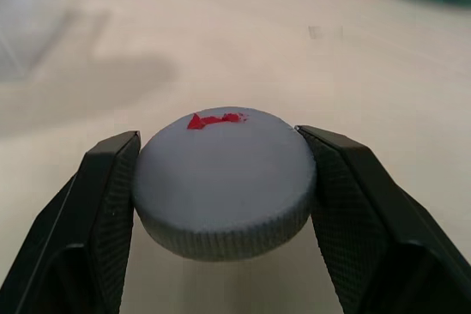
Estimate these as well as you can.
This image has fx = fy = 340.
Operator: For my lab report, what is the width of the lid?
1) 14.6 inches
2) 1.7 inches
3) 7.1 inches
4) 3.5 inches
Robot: 2) 1.7 inches
